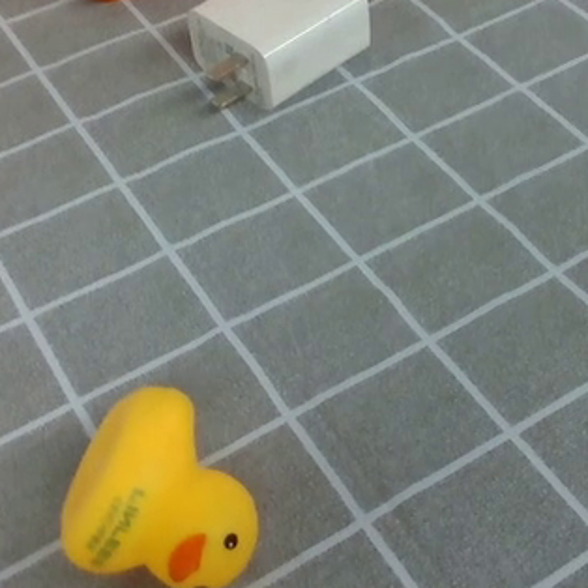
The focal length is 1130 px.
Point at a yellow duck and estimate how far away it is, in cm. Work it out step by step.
Location: (143, 502)
Edge pixels: (77, 469), (254, 507)
Span in the image = √((254 − 77)² + (507 − 469)²) = 181 px
Real span ≈ 4.4 cm
Distance = focal length × real span / span in the image = 1130 × 4.4 / 181 = 27.5 cm
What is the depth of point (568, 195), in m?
0.382
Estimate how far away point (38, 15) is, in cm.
48.2
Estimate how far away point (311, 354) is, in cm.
33.8
